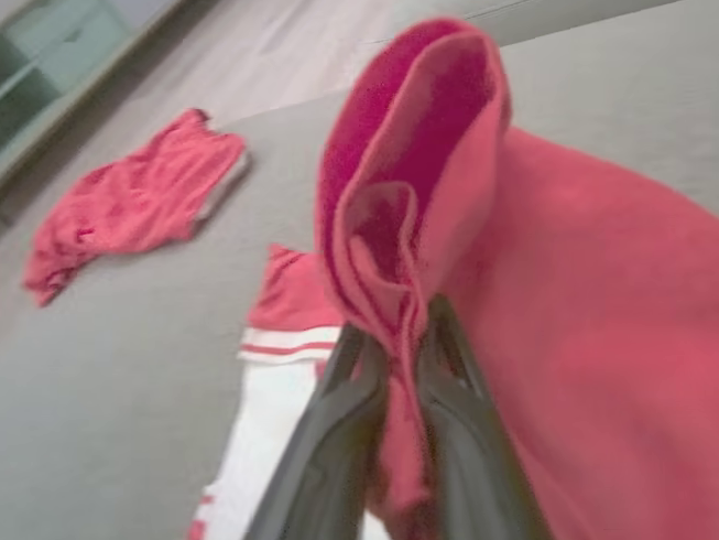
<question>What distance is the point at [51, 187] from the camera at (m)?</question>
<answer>2.105 metres</answer>
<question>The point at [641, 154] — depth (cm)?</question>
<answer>25.1 centimetres</answer>
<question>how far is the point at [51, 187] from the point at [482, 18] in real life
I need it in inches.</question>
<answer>79.3 inches</answer>
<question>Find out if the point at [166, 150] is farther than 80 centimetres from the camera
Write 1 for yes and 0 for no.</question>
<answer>0</answer>
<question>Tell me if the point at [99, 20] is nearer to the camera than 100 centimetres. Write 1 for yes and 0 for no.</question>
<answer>0</answer>
